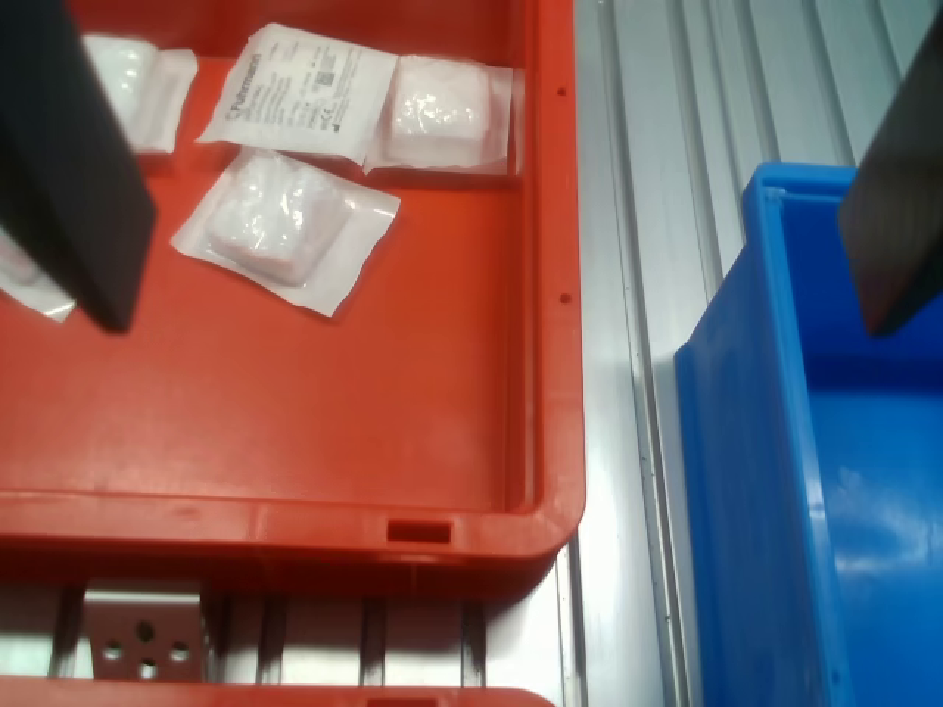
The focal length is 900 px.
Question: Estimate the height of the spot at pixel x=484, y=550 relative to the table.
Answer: approximately 8.1 cm

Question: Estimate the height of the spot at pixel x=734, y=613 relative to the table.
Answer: approximately 3.8 cm

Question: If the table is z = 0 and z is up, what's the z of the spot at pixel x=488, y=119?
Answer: approximately 2.3 cm

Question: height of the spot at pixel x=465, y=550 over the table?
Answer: approximately 8.1 cm

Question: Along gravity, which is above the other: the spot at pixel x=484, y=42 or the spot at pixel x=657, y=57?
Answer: the spot at pixel x=484, y=42

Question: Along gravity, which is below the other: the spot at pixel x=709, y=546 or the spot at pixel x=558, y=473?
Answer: the spot at pixel x=709, y=546

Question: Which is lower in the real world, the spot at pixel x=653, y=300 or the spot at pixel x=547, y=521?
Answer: the spot at pixel x=653, y=300

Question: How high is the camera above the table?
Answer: approximately 37.3 cm

